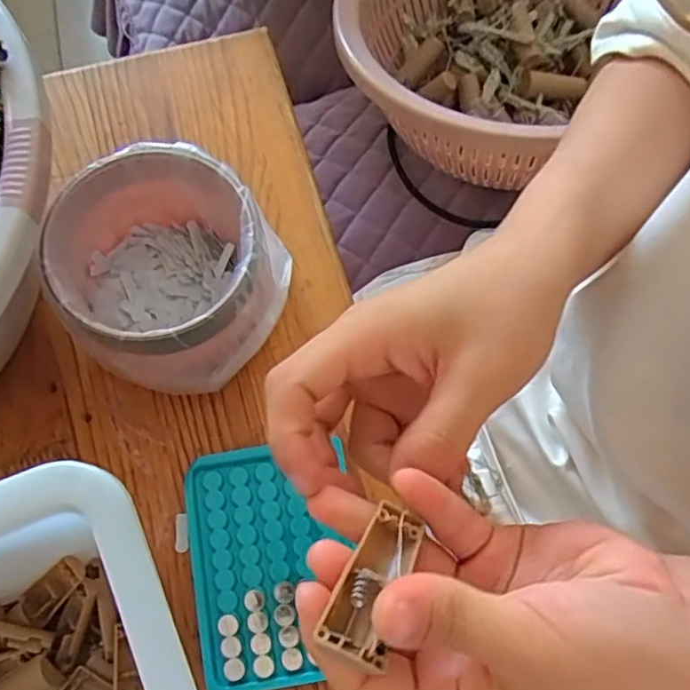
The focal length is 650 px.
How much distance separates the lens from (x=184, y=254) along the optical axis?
420 millimetres

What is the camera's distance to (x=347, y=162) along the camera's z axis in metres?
0.586

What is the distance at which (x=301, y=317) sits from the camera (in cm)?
43.2

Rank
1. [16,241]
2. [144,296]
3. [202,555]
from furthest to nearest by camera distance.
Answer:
[144,296]
[202,555]
[16,241]

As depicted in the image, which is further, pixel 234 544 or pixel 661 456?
pixel 234 544

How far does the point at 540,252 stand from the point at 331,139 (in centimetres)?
40.2

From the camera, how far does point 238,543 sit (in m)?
0.364

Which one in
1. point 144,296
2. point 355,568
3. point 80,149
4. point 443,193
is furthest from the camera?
point 443,193

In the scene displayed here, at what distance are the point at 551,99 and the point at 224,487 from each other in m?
0.416

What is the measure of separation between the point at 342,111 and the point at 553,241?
1.389 feet

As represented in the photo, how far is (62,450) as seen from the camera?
386 millimetres

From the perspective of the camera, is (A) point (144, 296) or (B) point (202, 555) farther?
(A) point (144, 296)

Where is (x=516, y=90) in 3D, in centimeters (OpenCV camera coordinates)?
(13.8, -20.5, 56.9)

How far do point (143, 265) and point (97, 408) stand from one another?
0.317 ft

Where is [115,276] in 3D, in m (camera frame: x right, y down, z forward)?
(-0.150, -0.043, 0.420)

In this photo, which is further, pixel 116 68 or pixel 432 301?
pixel 116 68

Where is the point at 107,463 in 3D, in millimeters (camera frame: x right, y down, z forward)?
(-148, 74, 390)

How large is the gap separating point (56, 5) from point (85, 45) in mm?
87

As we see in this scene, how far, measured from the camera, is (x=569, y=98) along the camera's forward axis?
57.2 cm

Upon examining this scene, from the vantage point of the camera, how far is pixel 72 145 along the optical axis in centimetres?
46.9

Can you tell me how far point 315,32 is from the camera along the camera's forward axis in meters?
0.642

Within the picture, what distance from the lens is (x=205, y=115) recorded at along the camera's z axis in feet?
1.583

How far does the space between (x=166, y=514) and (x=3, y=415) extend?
12.1 cm
